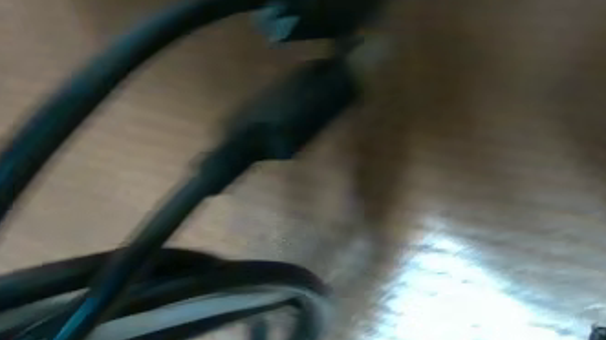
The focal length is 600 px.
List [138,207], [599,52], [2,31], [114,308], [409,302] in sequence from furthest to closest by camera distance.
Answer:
[2,31] > [138,207] > [409,302] > [599,52] > [114,308]

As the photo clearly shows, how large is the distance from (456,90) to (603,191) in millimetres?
40

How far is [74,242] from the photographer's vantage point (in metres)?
0.21

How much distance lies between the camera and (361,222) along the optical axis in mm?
153

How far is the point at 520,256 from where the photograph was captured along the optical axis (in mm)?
132

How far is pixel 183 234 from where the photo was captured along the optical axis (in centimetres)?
18.4

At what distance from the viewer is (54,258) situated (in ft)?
0.71

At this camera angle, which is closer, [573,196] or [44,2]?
[573,196]

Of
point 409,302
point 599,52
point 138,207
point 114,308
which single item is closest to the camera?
point 114,308

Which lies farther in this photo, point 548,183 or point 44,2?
point 44,2

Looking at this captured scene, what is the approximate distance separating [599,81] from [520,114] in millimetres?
18

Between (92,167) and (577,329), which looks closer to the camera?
(577,329)

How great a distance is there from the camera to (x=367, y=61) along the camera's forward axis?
0.15 m

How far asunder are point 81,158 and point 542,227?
148mm

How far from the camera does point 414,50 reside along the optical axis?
14.3cm

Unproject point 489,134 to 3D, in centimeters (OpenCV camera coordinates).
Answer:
(4.4, -0.8, 13.5)

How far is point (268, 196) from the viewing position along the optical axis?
167 millimetres

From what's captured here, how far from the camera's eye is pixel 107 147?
198 millimetres

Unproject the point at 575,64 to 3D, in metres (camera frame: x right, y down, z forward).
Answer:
(0.059, -0.023, 0.124)

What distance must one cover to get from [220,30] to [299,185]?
1.98 inches

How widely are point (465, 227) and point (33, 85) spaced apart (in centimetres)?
15.7

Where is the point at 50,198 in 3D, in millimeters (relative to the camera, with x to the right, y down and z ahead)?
(-86, 10, 214)

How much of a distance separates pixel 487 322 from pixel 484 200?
0.03 metres
